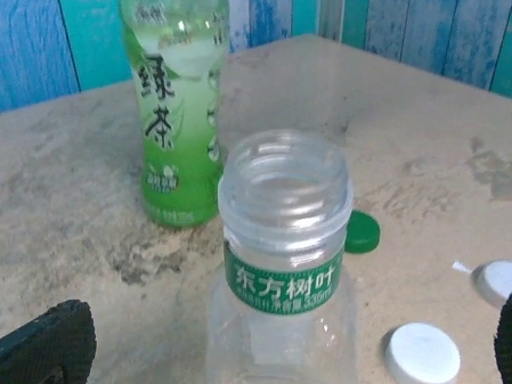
If the robot finishes with the white cap at pixel (422, 356) and moves on to the bottle at pixel (173, 1), is its sideways motion in the image to the right or left?
Answer:
left
If the white cap at pixel (422, 356) is struck on the side facing away from the bottle at pixel (173, 1), which way does it get knocked from the camera's view, left or right?
Answer:
left
